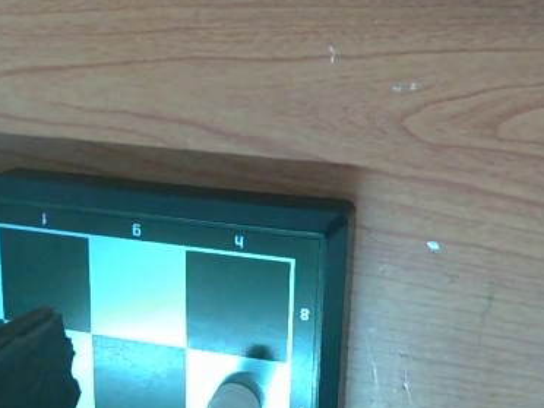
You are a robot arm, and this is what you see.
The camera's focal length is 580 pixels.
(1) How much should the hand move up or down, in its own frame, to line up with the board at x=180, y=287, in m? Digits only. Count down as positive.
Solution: 0.039
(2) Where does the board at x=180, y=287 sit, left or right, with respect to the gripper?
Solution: left
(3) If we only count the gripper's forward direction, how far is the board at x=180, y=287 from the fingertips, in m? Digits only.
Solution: 0.063
